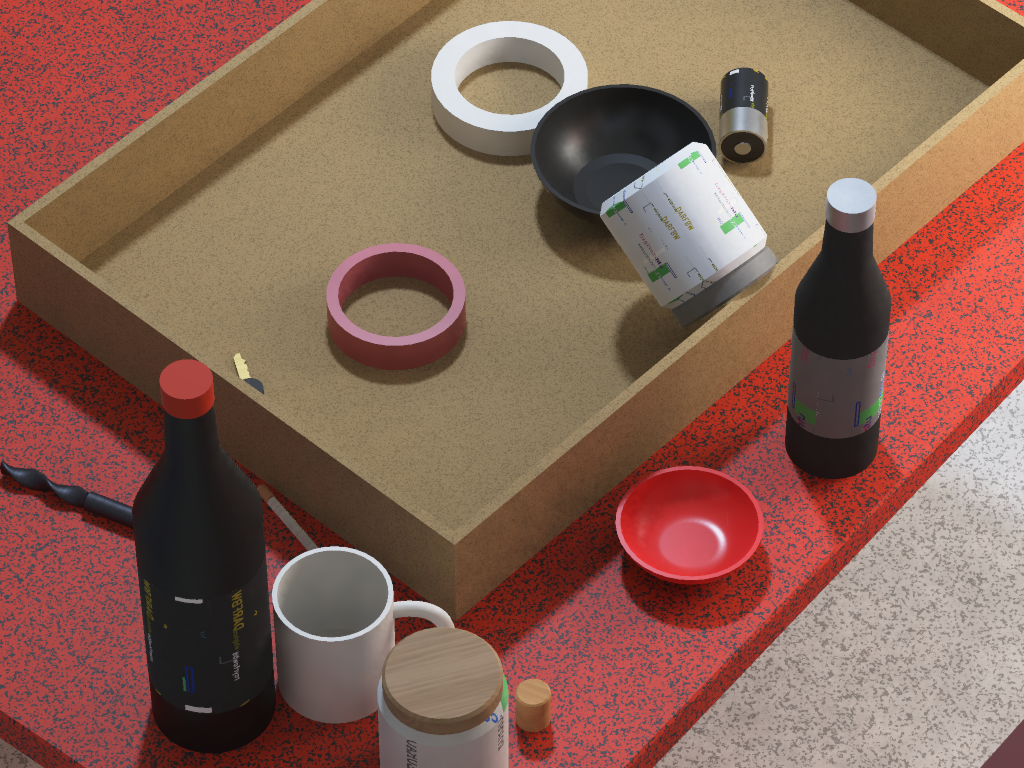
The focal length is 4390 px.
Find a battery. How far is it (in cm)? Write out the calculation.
Position in the image: (743, 115)
Edge pixels: (741, 163), (745, 68)
Size in pixels = √((745 - 741)² + (163 - 68)²) = 95 px
True size ≈ 6.8 cm
Depth = focal length × true size / size in pixels = 4390 × 6.8 / 95 = 314.2 cm
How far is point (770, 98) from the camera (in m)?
3.04
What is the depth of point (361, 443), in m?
2.83
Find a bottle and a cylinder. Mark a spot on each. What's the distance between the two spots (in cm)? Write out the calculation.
Bottle: at (839, 343), depth ≈ 271.4 cm
Cylinder: at (533, 705), depth ≈ 265.8 cm
Gap in the image plane ≈ 29.0 cm
Depth gap = 271.4 - 265.8 = 5.6 cm
Distance = √(gap in the image plane² + depth gap²) = √(29.0² + 5.6²) = 29.5 cm
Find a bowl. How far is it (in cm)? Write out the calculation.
Position in the image: (610, 143)
Edge pixels: (545, 188), (682, 100)
Size in pixels = √((682 - 545)² + (188 - 100)²) = 163 px
True size ≈ 11.5 cm
Depth = focal length × true size / size in pixels = 4390 × 11.5 / 163 = 309.7 cm
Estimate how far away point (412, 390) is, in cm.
285.8
